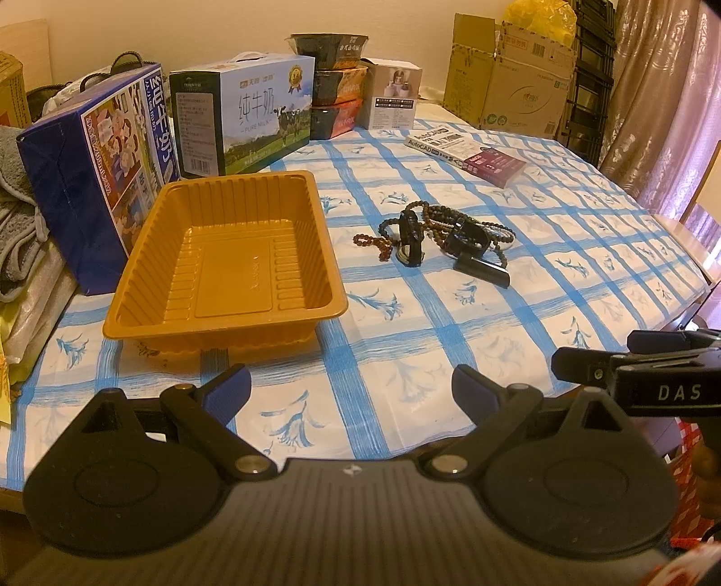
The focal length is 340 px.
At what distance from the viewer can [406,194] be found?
0.550 m

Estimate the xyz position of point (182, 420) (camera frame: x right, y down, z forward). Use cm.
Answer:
(-4.2, 3.4, 7.2)

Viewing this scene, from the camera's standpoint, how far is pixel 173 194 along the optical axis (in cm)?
39.7

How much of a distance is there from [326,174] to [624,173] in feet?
6.338

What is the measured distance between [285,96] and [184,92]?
19.4 centimetres

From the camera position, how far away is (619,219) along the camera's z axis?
642mm

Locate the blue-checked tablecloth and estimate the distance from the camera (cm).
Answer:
[406,343], 32.3 cm

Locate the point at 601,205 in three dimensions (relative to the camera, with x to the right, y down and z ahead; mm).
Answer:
(651, -207, 676)

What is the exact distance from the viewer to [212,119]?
434 mm

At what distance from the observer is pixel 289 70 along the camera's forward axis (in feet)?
1.686

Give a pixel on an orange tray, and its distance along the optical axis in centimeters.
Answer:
(228, 253), 40.1 centimeters

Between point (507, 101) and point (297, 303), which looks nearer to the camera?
point (297, 303)

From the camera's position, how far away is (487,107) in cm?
92.6

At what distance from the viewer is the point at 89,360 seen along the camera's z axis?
258mm

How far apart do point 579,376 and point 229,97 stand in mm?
525

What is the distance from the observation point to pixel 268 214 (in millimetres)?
450

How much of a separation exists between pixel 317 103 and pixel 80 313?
61.3 centimetres

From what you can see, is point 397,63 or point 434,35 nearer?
point 397,63
